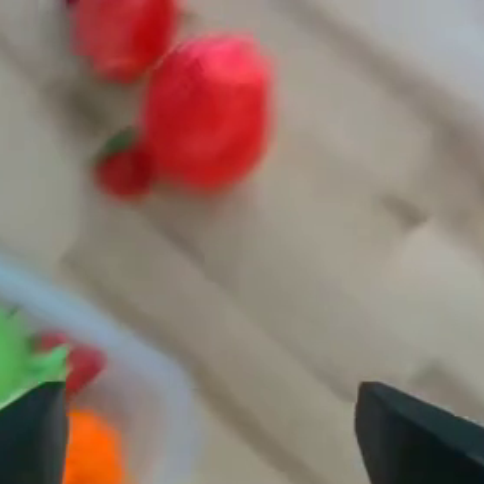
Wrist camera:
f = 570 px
Prompt: right or left: where does the red strawberry @ (125, 163) have to go to get to the glossy red fruit @ (209, 89)?
Response: Right.

Prompt: To reach the glossy red fruit @ (209, 89), which vertical direction in the picture must the red strawberry @ (125, 163) travel?
Response: Up.

Prompt: Is the glossy red fruit @ (209, 89) narrow enough to fit between gripper fingers that open to 4.5 inches? Answer yes or no.
Response: Yes.

